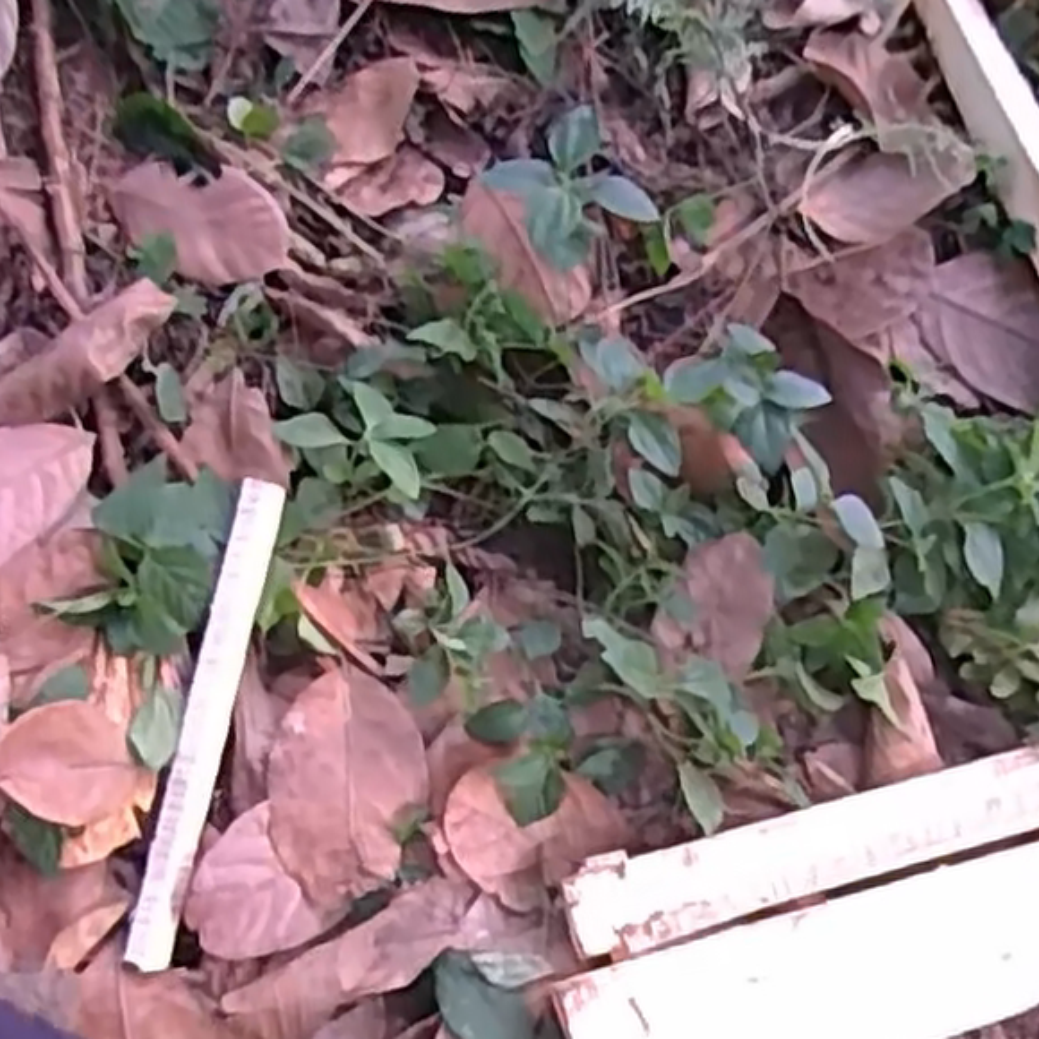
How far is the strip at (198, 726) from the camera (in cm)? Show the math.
Opposite edges: (266, 480), (142, 970)
Physical span ≈ 24.6 cm
Span in pixels = √((266 − 142)² + (970 − 480)²) = 505 px
Focal length ≈ 1260 px
Distance = focal length × physical span ÷ span in pixels = 1260 × 24.6 ÷ 505 = 61.4 cm
